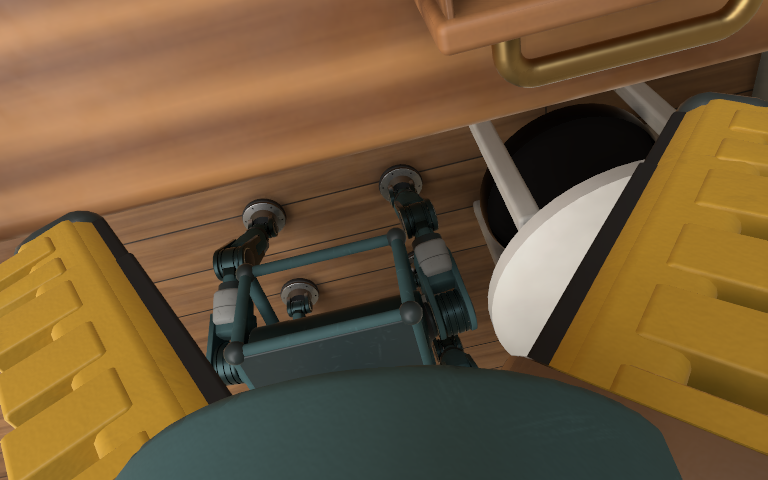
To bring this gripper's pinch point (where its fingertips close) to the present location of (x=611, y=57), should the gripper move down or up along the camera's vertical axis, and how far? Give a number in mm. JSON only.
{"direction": "up", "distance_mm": 70}

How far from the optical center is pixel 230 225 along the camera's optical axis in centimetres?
125.2

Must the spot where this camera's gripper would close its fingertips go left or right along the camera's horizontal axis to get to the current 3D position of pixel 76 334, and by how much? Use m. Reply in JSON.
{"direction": "left", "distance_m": 0.047}

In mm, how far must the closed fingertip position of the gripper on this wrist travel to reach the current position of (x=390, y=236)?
785

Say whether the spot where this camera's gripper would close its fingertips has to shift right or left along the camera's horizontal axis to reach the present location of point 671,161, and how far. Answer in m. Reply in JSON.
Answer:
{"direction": "right", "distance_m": 0.046}

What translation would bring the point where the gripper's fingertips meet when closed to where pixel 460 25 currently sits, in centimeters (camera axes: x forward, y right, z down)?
(7.8, 2.7, -7.1)

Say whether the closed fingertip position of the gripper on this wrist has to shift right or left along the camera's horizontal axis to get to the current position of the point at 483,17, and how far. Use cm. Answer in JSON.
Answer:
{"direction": "right", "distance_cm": 3.6}

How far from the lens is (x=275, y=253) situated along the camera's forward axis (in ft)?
4.327

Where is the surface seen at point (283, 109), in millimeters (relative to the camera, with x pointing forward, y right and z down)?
(296, -55, -71)

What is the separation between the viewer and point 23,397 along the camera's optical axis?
0.247 feet

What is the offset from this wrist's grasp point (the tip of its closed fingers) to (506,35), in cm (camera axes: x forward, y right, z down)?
(8.2, 4.5, -6.9)

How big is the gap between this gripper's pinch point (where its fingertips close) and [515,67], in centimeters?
13.7

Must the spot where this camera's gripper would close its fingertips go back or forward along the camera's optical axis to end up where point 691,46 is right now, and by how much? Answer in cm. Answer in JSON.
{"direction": "forward", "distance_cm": 11.0}

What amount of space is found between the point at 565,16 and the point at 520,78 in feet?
0.114

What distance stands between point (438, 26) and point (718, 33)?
121 millimetres

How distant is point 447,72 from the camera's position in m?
0.293

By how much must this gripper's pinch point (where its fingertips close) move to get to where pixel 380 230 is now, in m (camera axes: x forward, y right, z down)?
(1.190, -0.009, -0.017)

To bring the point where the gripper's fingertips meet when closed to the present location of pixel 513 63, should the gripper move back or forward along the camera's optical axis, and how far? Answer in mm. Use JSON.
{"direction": "forward", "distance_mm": 106}

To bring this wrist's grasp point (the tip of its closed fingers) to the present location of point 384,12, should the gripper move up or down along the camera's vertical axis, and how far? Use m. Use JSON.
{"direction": "up", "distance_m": 0.107}
